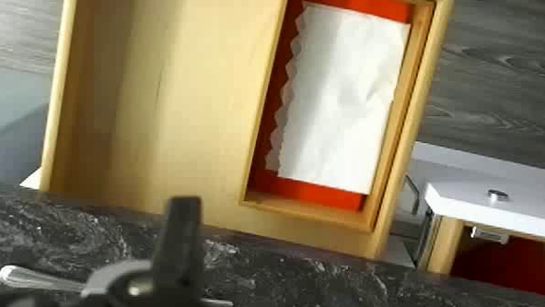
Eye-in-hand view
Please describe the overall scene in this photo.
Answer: An open light wooden drawer extends beyond the edge of a dark, speckled countertop, with a grey wood-patterned surface visible beyond it. Inside the drawer is a wooden compartment with a red base, on which lies a white sheet with one zigzag edge. A metallic object and part of a dark gripper are visible at the lower left, while a white surface and another red-bottomed wooden compartment appear at the right.
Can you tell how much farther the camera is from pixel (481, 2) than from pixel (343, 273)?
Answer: ~30.6 in.
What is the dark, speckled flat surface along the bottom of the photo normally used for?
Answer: Placing items and working on
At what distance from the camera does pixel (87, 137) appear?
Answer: ~30.9 in.
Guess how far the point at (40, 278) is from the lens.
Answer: ~26.0 in.
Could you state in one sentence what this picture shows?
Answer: The picture shows a view from above of an open wooden drawer holding a white sheet in a red-bottomed compartment, beside a dark, speckled countertop.
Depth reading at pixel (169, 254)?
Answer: ~5.0 in.
